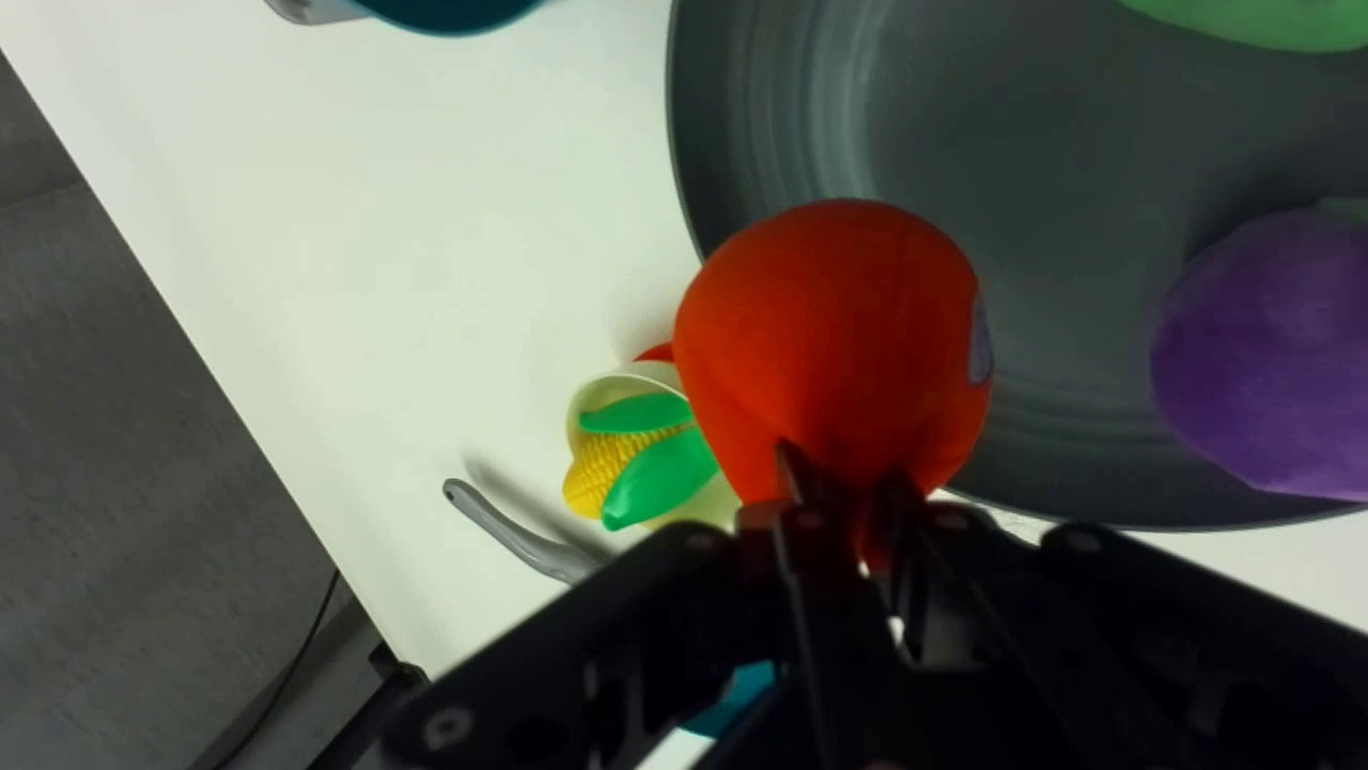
which direction does the gray plate at 1081,132 have to move sideways to be centered in the pic?
a: left b: right
a: left
What horizontal direction, left or right, takes the round orange-red toy to the gray plate at 1081,132 in this picture?
a: left b: right
b: right
In the robot's view, is the round orange-red toy wider than 0.034 m?
a: Yes b: No
a: Yes
